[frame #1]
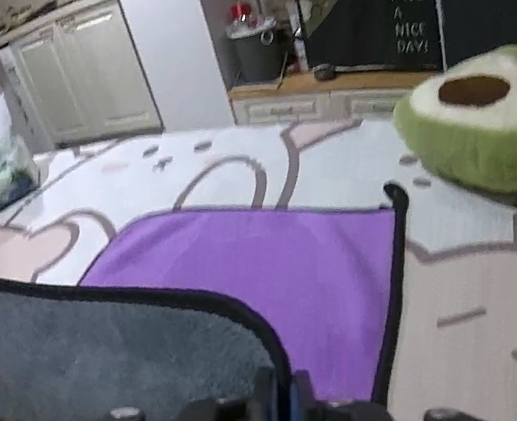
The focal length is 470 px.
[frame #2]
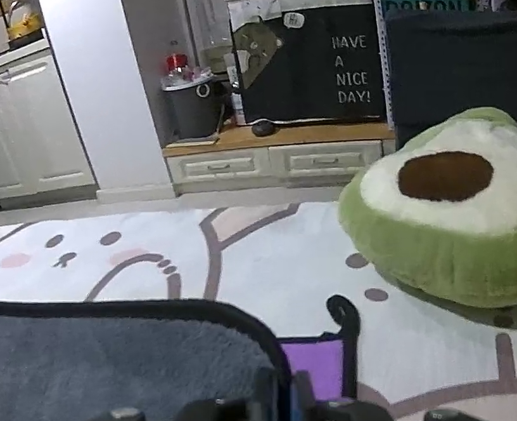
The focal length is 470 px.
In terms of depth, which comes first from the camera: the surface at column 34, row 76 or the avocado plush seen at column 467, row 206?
avocado plush seen at column 467, row 206
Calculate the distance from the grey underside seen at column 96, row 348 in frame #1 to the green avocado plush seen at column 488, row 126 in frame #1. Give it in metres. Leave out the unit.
0.319
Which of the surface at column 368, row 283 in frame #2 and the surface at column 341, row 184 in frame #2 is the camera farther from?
surface at column 341, row 184 in frame #2
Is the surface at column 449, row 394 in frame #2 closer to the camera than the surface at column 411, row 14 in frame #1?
yes
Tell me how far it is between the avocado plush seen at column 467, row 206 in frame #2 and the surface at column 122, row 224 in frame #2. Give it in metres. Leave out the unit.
0.365
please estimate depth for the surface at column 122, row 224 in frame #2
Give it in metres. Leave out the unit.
0.505
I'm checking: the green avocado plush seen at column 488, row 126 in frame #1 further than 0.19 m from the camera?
yes
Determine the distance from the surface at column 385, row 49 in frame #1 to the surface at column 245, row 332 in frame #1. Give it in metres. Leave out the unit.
2.033
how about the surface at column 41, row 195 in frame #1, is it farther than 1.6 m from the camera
no
